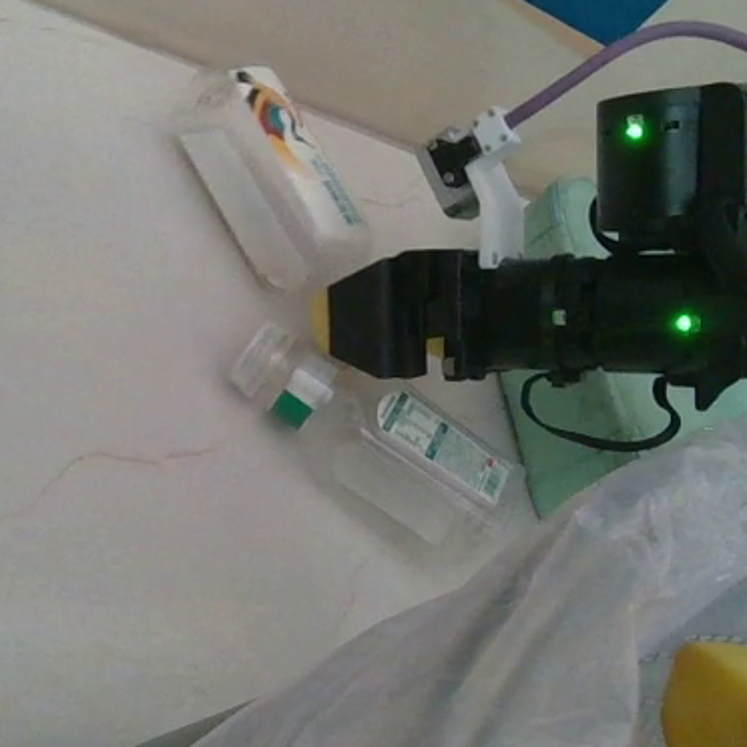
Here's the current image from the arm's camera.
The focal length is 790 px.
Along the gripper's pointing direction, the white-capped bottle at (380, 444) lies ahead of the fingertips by 30.0 cm.
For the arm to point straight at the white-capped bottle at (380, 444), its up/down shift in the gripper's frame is 13.6 cm down.
